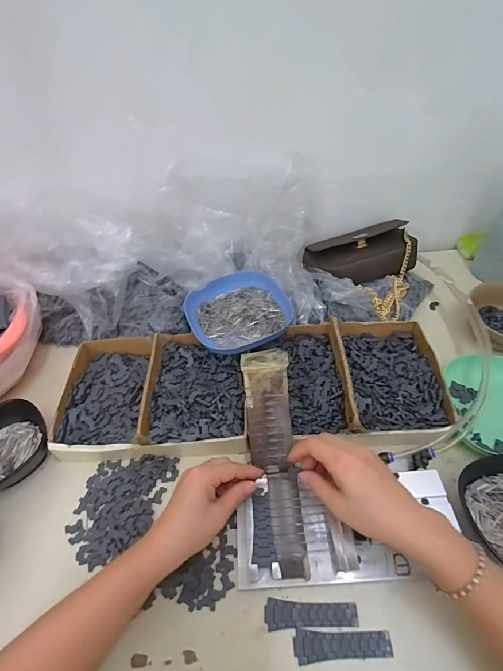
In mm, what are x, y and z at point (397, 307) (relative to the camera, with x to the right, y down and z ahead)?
(216, -41, 534)

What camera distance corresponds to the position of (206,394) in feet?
1.498

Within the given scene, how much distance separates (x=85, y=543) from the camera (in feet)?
1.289

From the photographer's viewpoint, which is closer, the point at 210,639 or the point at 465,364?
the point at 210,639

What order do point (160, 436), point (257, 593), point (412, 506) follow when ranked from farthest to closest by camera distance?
point (160, 436), point (257, 593), point (412, 506)

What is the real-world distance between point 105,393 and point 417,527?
40.0cm

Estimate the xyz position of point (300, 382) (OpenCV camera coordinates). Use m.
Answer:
(0.064, 0.061, 0.468)

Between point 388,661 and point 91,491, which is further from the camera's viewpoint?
point 91,491

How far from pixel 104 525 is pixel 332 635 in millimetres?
254

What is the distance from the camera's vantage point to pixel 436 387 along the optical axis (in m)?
0.448

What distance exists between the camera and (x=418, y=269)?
62.0 centimetres

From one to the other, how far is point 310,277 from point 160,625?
45.9cm

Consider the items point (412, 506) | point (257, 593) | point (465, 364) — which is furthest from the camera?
point (465, 364)

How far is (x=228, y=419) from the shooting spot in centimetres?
43.5

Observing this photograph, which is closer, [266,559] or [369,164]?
[266,559]

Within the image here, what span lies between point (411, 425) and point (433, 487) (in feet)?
0.235

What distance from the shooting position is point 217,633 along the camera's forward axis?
1.105 feet

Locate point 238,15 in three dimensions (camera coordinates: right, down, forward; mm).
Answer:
(-21, -493, 557)

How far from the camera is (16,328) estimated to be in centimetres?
45.6

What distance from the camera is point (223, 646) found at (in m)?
0.331

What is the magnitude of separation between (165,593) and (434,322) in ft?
1.679

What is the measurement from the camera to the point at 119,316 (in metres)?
0.560

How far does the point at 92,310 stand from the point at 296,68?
495 mm
